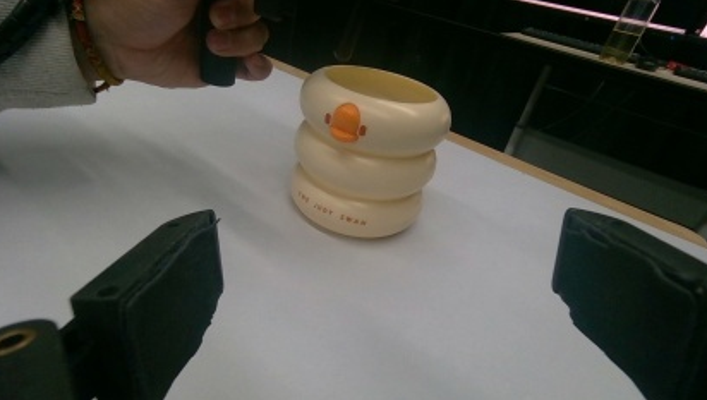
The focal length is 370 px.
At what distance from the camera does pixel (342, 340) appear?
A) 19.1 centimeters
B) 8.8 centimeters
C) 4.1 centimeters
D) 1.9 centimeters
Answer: A
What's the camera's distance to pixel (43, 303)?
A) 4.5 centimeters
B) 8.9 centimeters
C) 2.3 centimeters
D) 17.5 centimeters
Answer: D
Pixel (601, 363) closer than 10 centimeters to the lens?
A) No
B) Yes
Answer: A
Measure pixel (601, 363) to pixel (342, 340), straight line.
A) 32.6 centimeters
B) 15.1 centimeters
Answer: B
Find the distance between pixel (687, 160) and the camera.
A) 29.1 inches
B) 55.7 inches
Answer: B
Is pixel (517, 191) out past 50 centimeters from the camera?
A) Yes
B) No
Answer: B
